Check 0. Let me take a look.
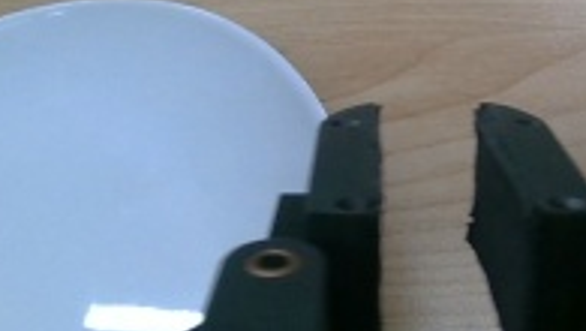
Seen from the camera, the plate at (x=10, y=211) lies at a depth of 0.198 m.
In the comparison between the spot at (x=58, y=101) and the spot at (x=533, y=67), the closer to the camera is the spot at (x=533, y=67).
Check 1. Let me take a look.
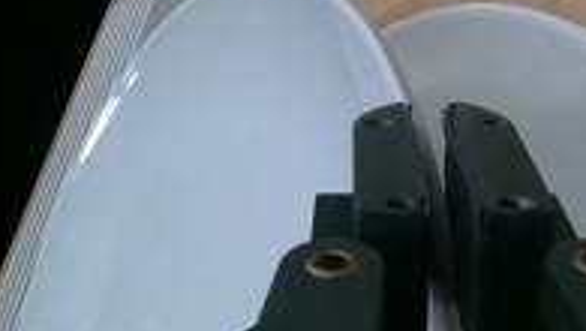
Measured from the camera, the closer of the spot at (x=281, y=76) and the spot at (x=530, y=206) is the spot at (x=530, y=206).
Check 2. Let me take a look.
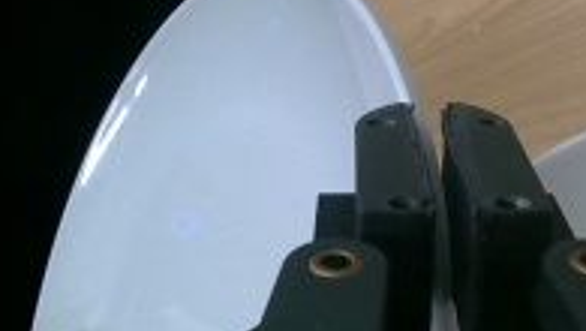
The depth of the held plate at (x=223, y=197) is 0.211 m.
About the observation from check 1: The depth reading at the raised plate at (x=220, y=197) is 0.209 m.
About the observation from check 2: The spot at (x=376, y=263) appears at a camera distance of 0.070 m.
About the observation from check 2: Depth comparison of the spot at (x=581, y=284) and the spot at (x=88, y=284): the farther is the spot at (x=88, y=284).
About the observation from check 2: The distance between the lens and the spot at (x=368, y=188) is 0.081 m.
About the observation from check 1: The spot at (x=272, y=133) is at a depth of 0.189 m.
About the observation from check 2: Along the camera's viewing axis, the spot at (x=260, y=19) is 0.189 m out.
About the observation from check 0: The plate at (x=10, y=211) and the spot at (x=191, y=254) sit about 0.060 m from each other.
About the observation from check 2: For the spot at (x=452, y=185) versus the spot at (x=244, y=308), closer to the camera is the spot at (x=452, y=185).
